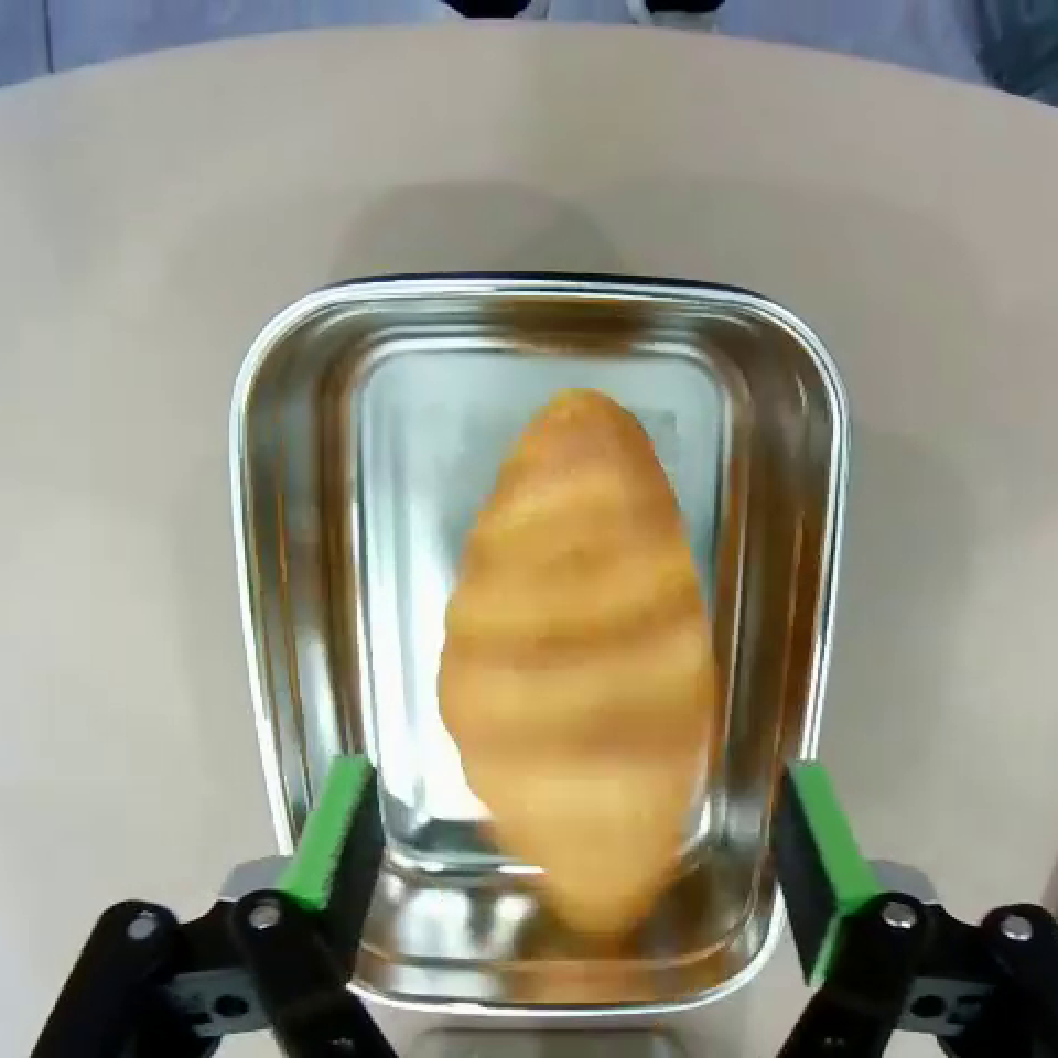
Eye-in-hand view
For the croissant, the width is 66 millimeters.
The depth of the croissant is 174 millimeters.
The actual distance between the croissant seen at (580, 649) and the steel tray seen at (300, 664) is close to 71 millimeters.
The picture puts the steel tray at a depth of 187 millimeters.
